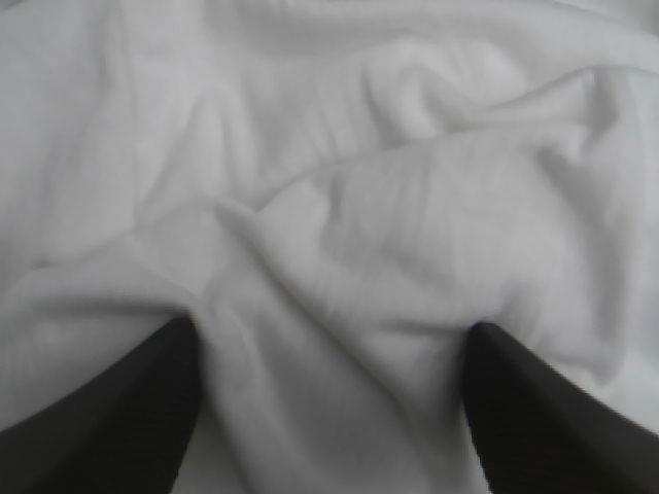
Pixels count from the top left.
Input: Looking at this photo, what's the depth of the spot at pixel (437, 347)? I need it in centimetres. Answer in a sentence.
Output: Looking through the camera, the spot at pixel (437, 347) is about 12.0 cm away.
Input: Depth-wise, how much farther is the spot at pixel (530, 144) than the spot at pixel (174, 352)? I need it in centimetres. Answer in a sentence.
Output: Taking the spot at pixel (174, 352) as the reference, the spot at pixel (530, 144) is farther away by 2.1 cm.
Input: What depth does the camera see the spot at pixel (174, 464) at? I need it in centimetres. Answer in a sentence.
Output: The distance from the camera to the spot at pixel (174, 464) is 10.5 cm.
